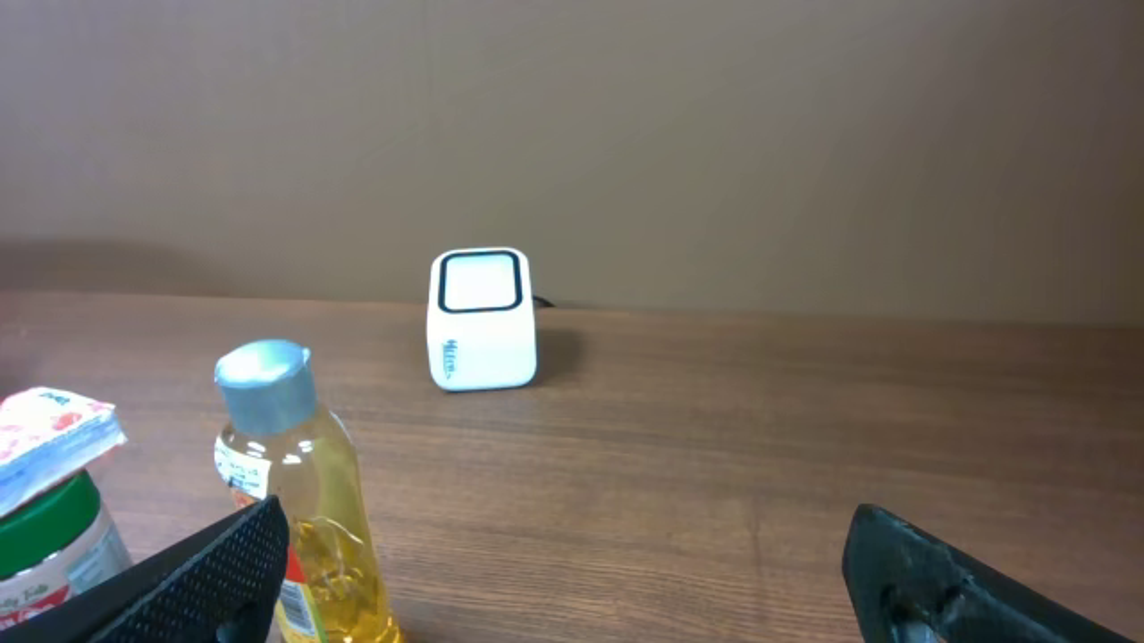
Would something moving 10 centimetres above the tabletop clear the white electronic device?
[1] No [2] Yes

2

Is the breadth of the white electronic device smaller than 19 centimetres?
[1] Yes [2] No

1

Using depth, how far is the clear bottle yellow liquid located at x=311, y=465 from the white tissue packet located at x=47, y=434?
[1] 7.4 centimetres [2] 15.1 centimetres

2

